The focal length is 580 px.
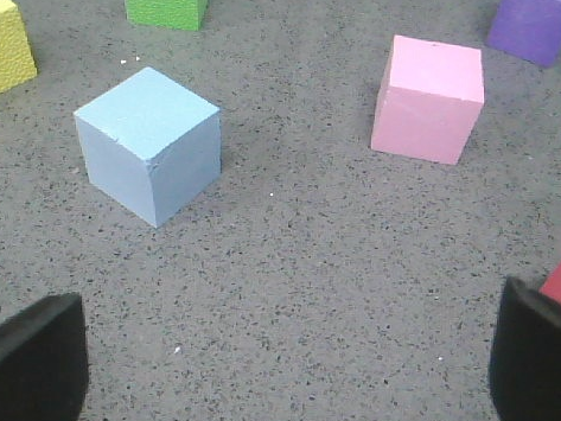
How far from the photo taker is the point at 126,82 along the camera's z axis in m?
0.352

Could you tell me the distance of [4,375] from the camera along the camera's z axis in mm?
75

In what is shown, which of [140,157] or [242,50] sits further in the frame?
[242,50]

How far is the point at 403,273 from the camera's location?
0.353m

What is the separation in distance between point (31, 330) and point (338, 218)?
303mm

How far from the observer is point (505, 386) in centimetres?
9.6

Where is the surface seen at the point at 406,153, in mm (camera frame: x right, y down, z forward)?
(90, -41, 414)

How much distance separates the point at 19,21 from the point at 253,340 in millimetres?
274

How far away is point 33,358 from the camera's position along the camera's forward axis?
0.081 meters

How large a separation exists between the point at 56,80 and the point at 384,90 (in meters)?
0.245

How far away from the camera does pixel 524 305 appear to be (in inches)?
3.56

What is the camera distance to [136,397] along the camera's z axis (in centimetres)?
29.4

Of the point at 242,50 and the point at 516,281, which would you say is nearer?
the point at 516,281

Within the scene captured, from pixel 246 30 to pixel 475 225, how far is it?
0.851 feet

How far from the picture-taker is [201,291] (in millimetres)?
334

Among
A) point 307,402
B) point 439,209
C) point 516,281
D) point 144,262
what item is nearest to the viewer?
point 516,281

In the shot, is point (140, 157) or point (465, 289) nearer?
point (140, 157)

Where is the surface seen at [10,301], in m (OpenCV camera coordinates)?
(-0.147, 0.049, 0.322)

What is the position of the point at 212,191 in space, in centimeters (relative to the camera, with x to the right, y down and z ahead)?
(-4.4, -1.3, 38.3)

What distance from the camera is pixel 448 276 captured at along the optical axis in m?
0.354

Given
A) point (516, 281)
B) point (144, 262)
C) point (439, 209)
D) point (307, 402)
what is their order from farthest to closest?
point (439, 209) → point (144, 262) → point (307, 402) → point (516, 281)

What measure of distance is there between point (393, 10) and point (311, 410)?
39.0 centimetres

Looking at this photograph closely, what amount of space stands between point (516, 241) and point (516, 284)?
0.989 feet
